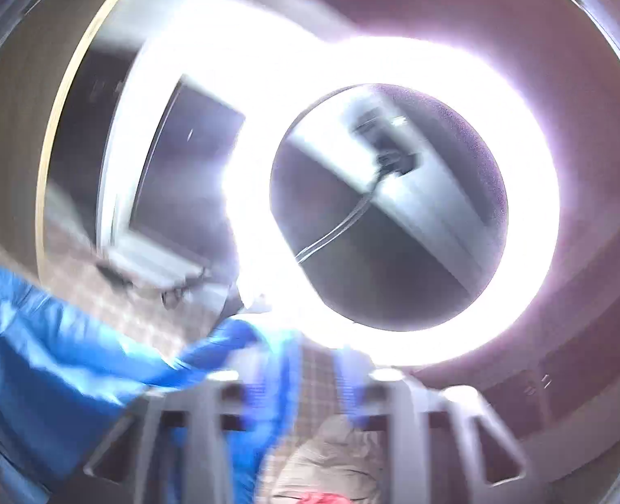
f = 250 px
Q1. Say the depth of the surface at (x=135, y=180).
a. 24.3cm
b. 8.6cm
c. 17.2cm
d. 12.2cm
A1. a.

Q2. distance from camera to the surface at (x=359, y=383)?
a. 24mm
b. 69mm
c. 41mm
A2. b.

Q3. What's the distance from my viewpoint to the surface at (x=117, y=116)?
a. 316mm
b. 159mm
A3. b.

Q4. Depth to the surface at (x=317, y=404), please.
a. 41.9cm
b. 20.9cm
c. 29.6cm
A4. a.

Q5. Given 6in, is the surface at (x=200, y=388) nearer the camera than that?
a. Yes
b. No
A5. a.

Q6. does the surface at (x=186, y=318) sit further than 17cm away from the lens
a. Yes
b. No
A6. a.

